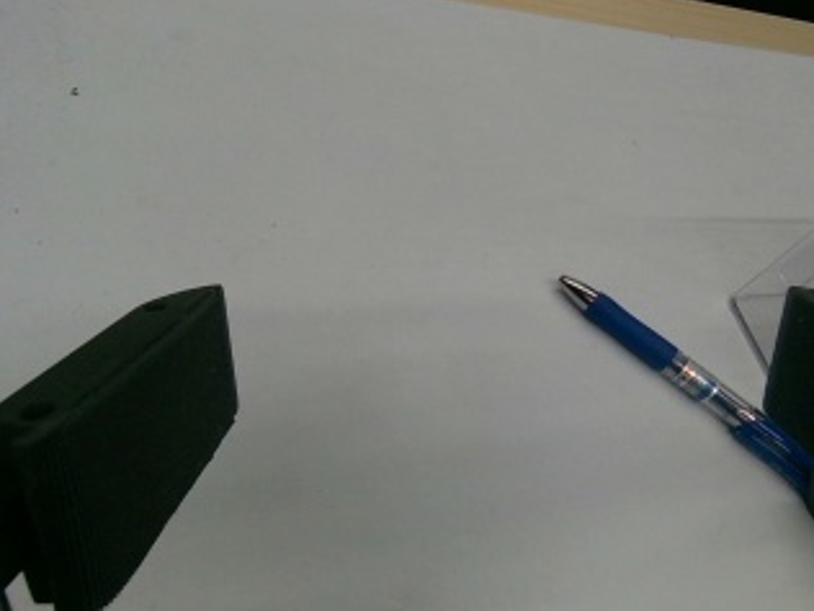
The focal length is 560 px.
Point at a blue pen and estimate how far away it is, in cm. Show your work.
Pixel: (758, 434)
Edges: (566, 275), (809, 476)
Size in pixels = √((809 - 566)² + (476 - 275)²) = 315 px
Actual size ≈ 12.1 cm
Depth = focal length × actual size / size in pixels = 560 × 12.1 / 315 = 21.5 cm
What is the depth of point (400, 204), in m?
0.236
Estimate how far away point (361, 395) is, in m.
0.186
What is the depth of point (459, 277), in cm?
22.5
